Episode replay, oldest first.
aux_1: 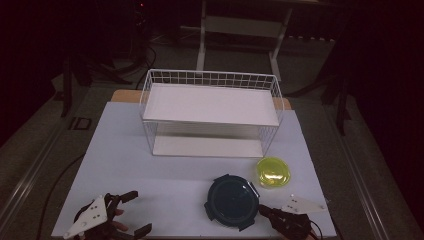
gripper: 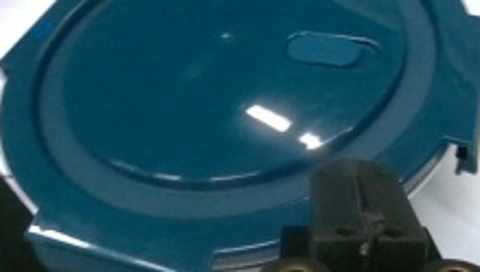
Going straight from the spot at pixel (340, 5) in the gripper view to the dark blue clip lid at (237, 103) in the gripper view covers 6 cm.
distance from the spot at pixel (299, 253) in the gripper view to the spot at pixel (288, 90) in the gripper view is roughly 7 cm
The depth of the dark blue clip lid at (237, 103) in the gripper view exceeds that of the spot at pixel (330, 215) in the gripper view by 6 cm.
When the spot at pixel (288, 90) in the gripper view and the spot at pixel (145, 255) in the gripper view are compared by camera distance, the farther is the spot at pixel (288, 90) in the gripper view.
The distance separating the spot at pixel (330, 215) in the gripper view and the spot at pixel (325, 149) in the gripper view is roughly 4 cm.
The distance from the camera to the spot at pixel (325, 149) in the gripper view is 12 cm.
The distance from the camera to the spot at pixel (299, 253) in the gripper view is 8 cm.
